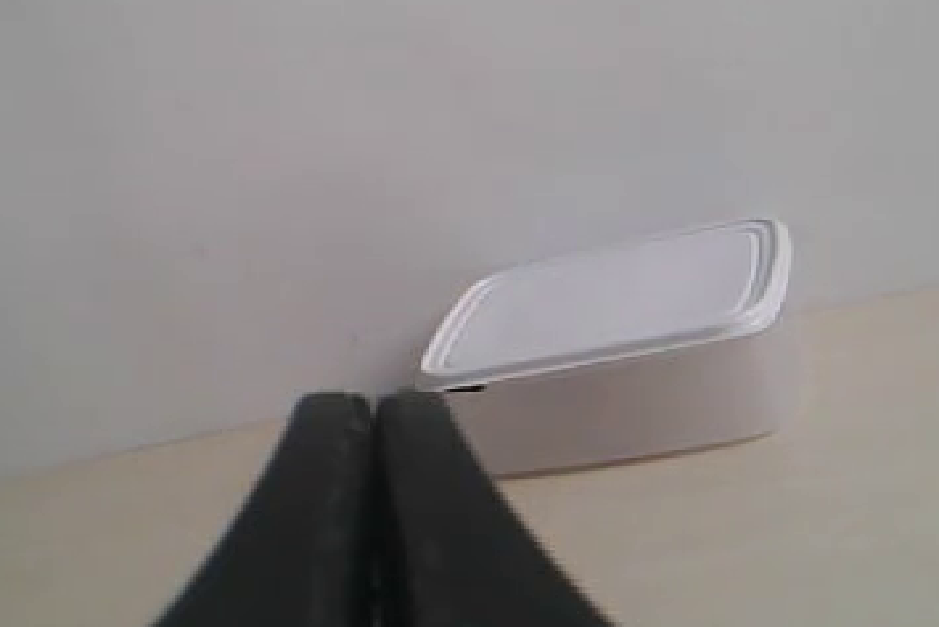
**Is the white container seen at [644, 347] more than 100 millimetres in width?
(A) No (B) Yes**
B

**what's the camera-frame offset from the lid seen at [696, 287] to the white container seen at [644, 347] (left/right, up/down, forward/back)?
(A) 36 millimetres left / 25 millimetres up / 38 millimetres back (B) 36 millimetres left / 25 millimetres down / 38 millimetres back (C) 36 millimetres right / 25 millimetres up / 38 millimetres back (D) 36 millimetres right / 25 millimetres down / 38 millimetres back**
B

